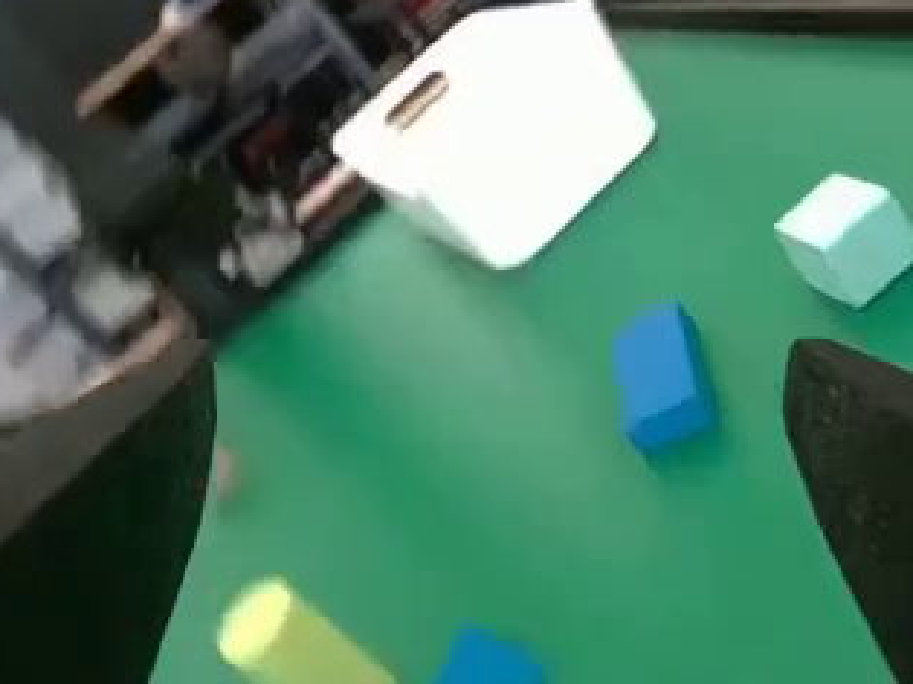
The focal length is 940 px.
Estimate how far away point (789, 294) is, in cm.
34.8
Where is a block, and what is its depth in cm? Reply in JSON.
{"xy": [844, 230], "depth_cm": 30.7}
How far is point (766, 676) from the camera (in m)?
0.240
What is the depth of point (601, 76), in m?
0.489
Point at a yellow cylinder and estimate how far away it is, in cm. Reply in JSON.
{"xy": [282, 644], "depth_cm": 28.9}
